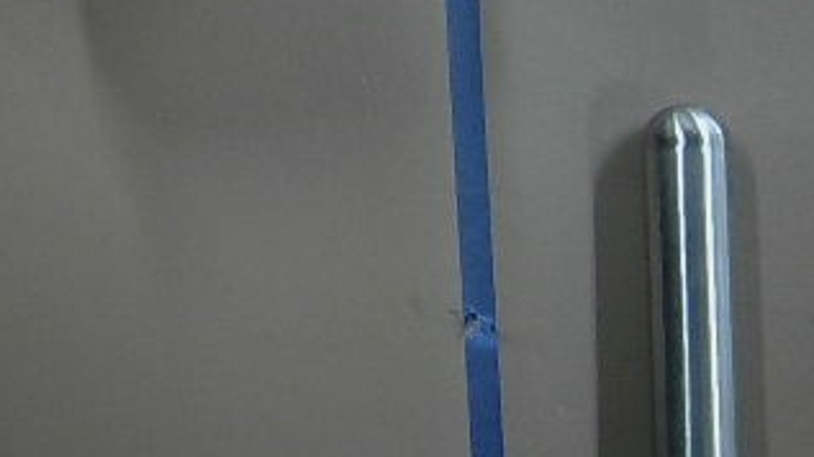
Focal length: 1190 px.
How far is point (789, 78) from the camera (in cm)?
35.6
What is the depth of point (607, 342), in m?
0.358
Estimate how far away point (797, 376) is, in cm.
35.6
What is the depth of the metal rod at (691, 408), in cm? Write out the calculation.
True size ≈ 2.0 cm
Edge pixels: (663, 410), (734, 407)
Size in the image = √((734 - 663)² + (410 - 407)²) = 71 px
Distance from the camera = focal length · true size / size in the image = 1190 · 2.0 / 71 = 33.5 cm
